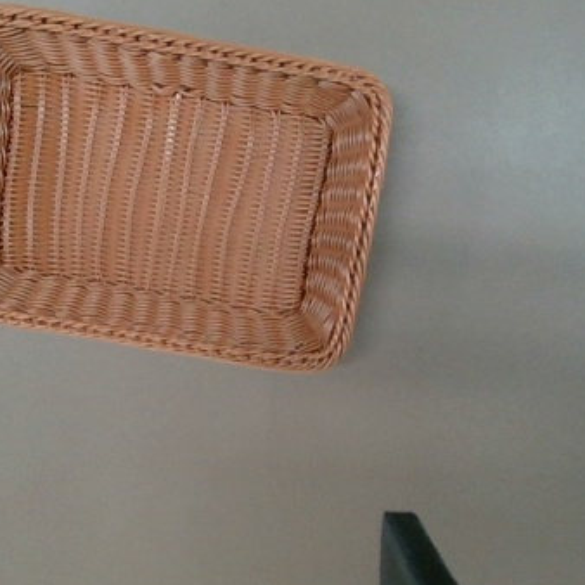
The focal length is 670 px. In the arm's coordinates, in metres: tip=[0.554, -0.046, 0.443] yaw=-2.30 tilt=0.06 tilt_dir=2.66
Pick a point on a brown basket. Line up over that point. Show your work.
Brown basket: at (149, 187)
Going straight down, the gripper lands at: (208, 293)
Offset right in the picture: about -0.049 m
Offset up in the picture: about 0.094 m
Picture right, in the arm's axes = (cos(yaw), sin(yaw)) = (cos(-2.30), sin(-2.30)) = (-0.666, -0.746)
Picture up, in the arm's axes = (-sin(yaw), cos(yaw)) = (0.746, -0.666)
Move = offset right * picture right + offset up * picture up = -0.049 * (-0.666, -0.746) + 0.094 * (0.746, -0.666) = (0.103, -0.026) m
Goal = tip + move = (0.554, -0.046) + (0.103, -0.026) = (0.657, -0.072) m
Distance to move = sqrt(0.103^2 + (-0.026)^2) = 0.106 m
Lined up before the move (within 0.02 m)? 0.106 >= 0.02, so no
